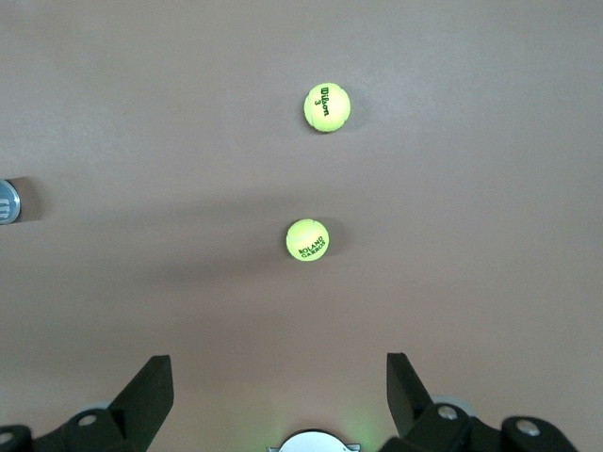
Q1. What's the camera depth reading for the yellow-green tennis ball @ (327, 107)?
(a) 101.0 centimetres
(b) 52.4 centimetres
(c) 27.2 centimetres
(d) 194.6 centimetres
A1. b

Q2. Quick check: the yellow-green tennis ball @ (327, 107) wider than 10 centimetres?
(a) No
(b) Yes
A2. a

